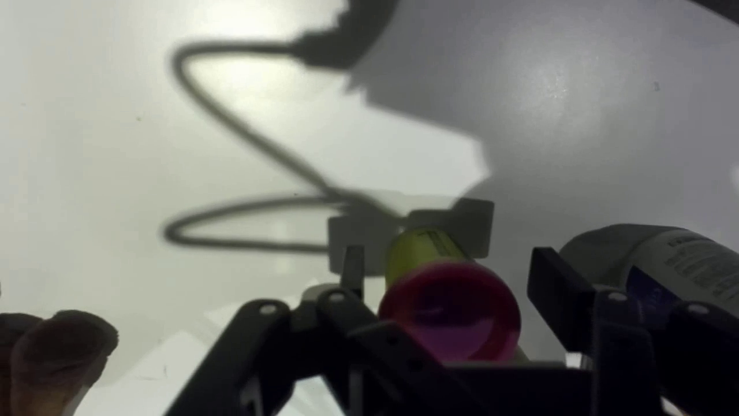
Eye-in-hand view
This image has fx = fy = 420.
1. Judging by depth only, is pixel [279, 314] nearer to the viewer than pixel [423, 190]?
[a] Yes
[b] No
[a]
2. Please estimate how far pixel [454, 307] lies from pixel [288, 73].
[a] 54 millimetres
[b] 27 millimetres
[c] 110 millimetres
[c]
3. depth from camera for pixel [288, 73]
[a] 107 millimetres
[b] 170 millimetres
[b]
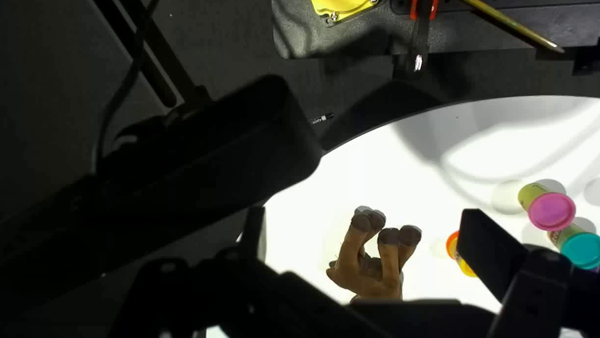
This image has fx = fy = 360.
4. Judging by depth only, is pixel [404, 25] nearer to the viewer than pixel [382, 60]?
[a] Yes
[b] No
[a]
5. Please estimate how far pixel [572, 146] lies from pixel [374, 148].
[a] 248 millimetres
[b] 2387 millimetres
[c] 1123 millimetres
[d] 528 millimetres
[a]
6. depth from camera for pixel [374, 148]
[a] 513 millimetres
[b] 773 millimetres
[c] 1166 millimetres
[a]
